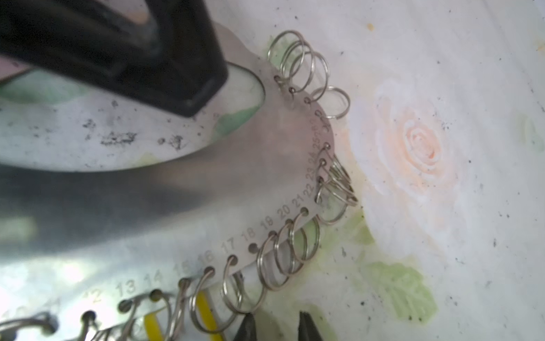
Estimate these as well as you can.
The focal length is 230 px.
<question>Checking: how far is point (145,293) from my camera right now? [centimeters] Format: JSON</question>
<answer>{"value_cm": 8.1}</answer>
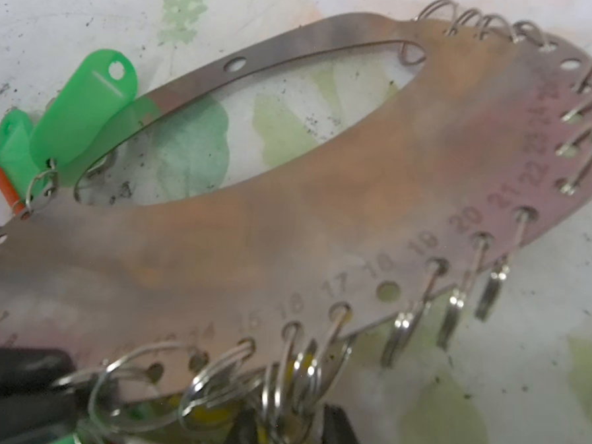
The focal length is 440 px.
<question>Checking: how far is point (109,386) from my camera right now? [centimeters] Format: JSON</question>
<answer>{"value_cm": 8.5}</answer>
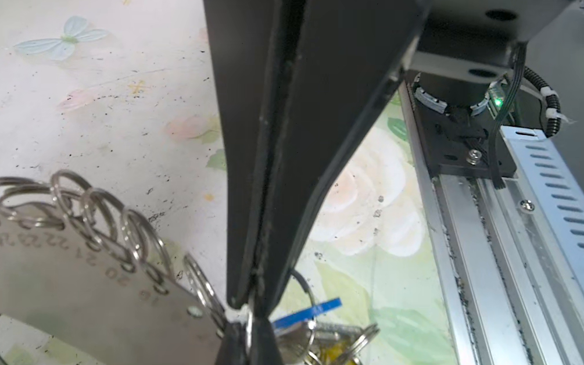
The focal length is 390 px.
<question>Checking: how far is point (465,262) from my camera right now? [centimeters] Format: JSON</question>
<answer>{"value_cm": 30.2}</answer>
